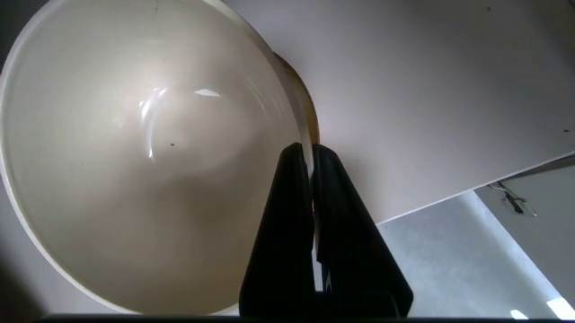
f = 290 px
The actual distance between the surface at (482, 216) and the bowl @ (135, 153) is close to 53 cm.
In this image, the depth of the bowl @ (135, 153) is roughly 17 cm.
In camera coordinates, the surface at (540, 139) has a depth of 14 cm.
